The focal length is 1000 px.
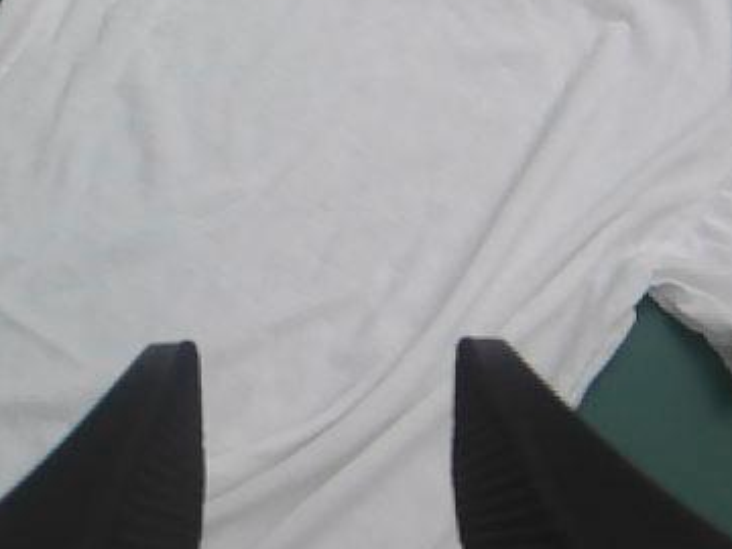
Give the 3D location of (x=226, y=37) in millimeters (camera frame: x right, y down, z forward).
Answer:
(-73, -124, 515)

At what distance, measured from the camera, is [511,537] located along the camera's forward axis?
3.84 inches

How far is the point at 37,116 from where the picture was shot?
0.489 metres

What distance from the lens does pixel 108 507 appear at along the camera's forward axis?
8.4cm

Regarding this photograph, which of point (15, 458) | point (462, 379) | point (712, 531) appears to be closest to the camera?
point (712, 531)

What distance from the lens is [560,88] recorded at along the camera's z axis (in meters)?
0.503

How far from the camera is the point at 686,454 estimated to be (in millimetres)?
424

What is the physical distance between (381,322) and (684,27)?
23.0 centimetres

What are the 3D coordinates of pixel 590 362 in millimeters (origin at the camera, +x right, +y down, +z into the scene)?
(94, 36, 438)

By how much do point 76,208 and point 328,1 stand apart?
0.176 meters

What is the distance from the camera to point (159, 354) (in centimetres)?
11.5

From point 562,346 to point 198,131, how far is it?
199 millimetres

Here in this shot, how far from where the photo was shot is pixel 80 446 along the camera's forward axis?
0.095 meters

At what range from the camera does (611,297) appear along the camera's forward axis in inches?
17.68

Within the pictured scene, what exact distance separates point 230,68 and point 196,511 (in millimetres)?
412

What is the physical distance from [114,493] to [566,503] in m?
0.037

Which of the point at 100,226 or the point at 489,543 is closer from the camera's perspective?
the point at 489,543

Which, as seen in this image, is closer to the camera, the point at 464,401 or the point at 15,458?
the point at 464,401

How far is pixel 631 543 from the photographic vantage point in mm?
80

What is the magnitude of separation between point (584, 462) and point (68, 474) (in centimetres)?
4.5

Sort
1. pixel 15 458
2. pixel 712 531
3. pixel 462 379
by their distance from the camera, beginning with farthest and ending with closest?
1. pixel 15 458
2. pixel 462 379
3. pixel 712 531

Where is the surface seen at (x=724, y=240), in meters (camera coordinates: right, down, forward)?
(0.159, -0.016, 0.462)

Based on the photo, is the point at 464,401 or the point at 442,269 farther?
the point at 442,269
